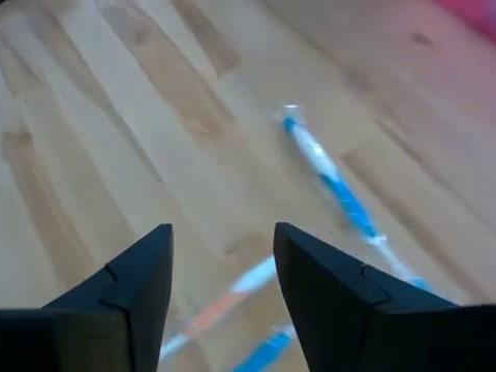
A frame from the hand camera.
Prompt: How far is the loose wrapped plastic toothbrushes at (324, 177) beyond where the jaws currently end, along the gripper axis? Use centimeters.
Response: 15.7 centimeters

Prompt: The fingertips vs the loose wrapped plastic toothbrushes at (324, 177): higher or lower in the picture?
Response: lower

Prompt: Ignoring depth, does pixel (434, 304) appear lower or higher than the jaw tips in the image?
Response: lower

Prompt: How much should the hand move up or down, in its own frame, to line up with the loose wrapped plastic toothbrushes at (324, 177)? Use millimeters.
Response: 34 millimeters down

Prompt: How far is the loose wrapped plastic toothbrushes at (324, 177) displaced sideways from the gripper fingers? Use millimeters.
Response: 89 millimeters to the right

